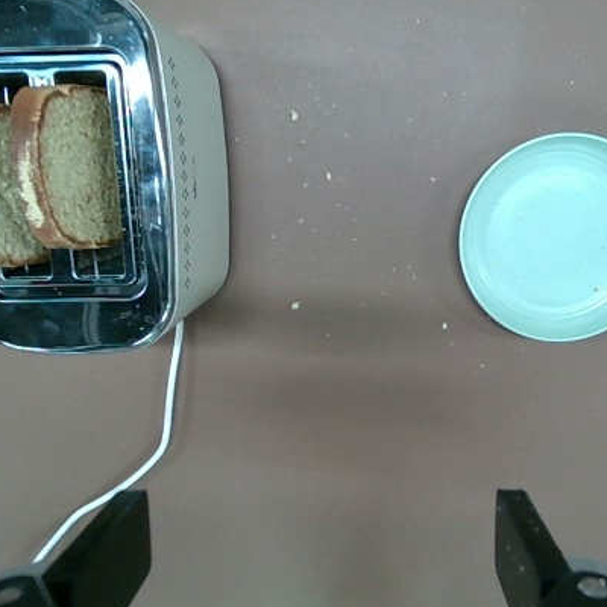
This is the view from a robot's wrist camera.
Gripper's trailing side when heading for the toaster at [38, 31], camera view: right or left?
Right
If a crop mistakenly cut the toaster at [38, 31] out of the photo, which half was removed, right or left?
Left
